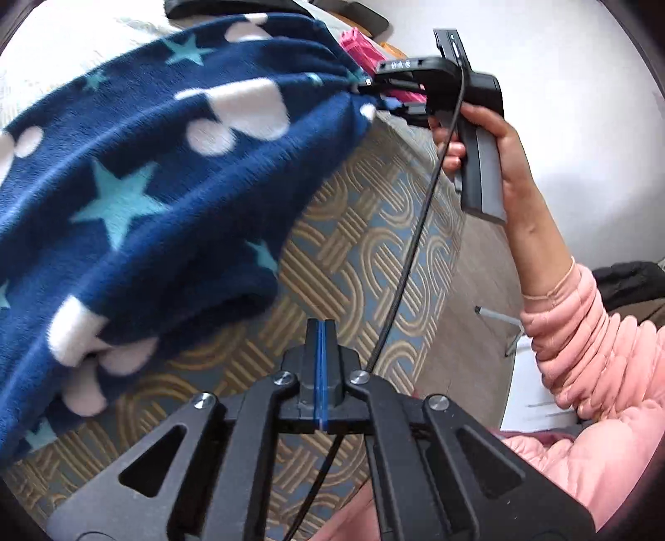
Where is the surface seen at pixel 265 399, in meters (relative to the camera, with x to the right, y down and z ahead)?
(-0.017, 0.041, 0.070)

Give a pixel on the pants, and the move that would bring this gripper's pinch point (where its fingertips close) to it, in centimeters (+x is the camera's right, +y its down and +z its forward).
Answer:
(137, 199), offset (-8.3, -6.4, -3.8)

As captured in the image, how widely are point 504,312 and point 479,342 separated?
0.529 meters

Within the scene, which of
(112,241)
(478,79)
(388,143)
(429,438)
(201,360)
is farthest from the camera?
(388,143)

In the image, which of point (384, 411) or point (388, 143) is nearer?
point (384, 411)

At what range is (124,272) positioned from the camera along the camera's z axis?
7.0 centimetres

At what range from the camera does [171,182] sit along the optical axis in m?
0.105

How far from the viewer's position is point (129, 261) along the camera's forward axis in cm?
7.1

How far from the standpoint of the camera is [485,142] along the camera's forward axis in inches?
6.79

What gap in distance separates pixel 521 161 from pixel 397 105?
165mm

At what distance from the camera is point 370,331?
0.165 meters

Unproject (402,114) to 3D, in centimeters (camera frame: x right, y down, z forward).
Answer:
(10.0, -18.4, 26.7)

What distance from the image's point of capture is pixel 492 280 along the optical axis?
1.578 meters

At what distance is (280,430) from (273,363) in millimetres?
55

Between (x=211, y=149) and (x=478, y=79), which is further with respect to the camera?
(x=478, y=79)

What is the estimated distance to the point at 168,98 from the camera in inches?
4.61

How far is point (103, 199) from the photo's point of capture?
8.2 cm
